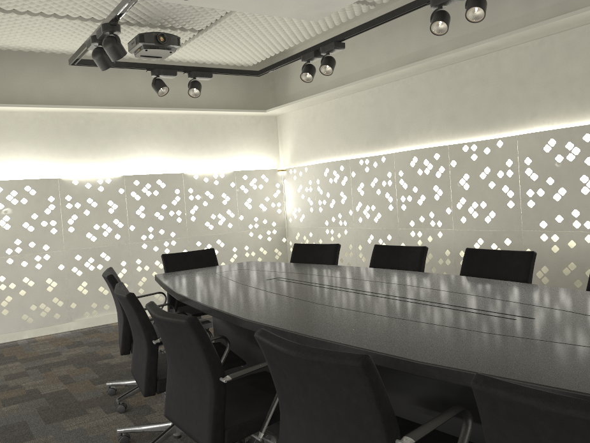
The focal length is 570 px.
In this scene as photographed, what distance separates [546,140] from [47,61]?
13.9 feet

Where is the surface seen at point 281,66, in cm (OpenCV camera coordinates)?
(-10, -115, 419)

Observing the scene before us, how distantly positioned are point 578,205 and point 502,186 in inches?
21.5

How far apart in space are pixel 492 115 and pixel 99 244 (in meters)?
3.56

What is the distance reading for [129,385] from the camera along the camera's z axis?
3.33 meters

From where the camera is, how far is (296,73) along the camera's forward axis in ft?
19.9

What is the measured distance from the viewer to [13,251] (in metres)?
4.84

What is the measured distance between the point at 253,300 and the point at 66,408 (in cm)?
146

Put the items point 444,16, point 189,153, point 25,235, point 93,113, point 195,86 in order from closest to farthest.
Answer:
1. point 444,16
2. point 195,86
3. point 25,235
4. point 93,113
5. point 189,153

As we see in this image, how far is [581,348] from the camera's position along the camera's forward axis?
1.52 meters

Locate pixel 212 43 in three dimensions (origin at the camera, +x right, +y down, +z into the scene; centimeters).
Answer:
(-73, -158, 500)

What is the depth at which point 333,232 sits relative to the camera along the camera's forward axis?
18.6 ft

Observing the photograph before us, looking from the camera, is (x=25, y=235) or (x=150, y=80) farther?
(x=150, y=80)

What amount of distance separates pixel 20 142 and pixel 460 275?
13.0ft

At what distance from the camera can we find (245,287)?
9.55 feet

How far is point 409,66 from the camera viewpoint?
4.33 m

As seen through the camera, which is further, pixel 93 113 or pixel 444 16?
pixel 93 113

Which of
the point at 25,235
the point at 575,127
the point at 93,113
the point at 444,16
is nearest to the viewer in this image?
the point at 444,16

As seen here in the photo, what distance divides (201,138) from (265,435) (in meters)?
3.88

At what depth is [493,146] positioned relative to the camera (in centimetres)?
404

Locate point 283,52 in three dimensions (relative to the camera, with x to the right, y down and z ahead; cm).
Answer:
(-13, -185, 616)

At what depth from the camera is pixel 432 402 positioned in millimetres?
1841

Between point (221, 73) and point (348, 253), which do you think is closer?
point (221, 73)
